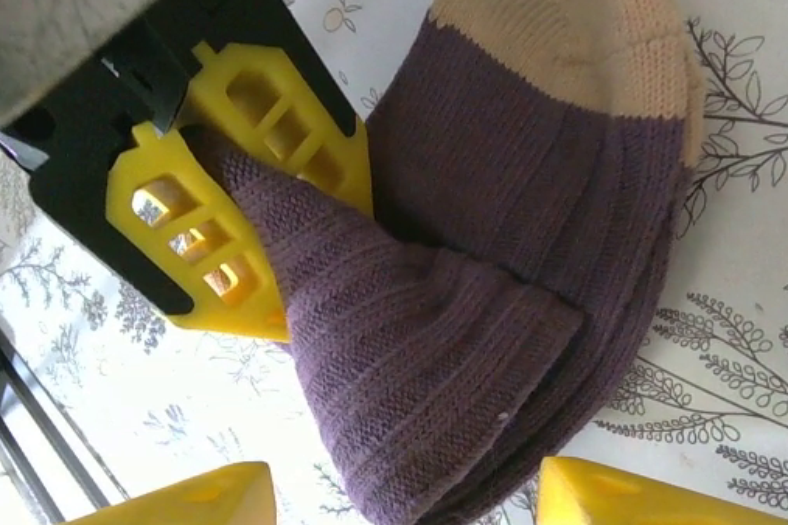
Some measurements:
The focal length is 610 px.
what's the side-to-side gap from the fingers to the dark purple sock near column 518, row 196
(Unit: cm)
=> Close to 2.6 cm right.
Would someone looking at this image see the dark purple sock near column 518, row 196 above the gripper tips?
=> Yes.
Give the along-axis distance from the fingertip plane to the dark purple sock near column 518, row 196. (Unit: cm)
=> Approximately 5.8 cm.
